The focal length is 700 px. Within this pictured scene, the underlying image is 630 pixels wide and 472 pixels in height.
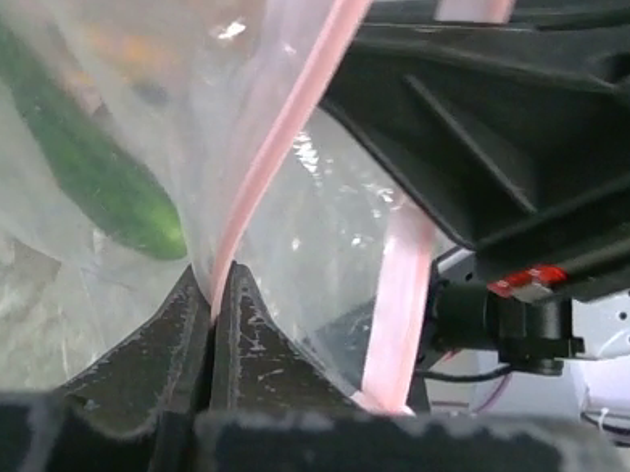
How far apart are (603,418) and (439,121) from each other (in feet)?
2.77

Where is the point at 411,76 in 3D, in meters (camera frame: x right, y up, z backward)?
(0.023, 0.038, -0.168)

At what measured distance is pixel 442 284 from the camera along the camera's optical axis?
67.3 centimetres

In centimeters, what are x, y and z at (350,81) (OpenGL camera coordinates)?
(0.9, 3.9, -17.3)

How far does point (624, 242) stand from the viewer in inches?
6.63

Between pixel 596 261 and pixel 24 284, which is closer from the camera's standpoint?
pixel 596 261

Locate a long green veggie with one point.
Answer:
(71, 150)

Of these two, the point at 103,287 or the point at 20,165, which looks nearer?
the point at 20,165

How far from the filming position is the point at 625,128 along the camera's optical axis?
0.531 ft

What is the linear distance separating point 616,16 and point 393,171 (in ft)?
0.21

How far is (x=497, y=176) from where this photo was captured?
0.18 metres

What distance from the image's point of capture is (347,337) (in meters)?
0.58

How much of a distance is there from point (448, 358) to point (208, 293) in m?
0.61

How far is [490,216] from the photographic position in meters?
0.19

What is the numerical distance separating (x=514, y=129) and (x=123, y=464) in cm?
14.9

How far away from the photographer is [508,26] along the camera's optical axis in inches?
6.30

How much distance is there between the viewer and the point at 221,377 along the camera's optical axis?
85 millimetres

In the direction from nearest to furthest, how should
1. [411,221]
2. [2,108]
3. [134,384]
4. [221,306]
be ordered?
1. [134,384]
2. [221,306]
3. [411,221]
4. [2,108]
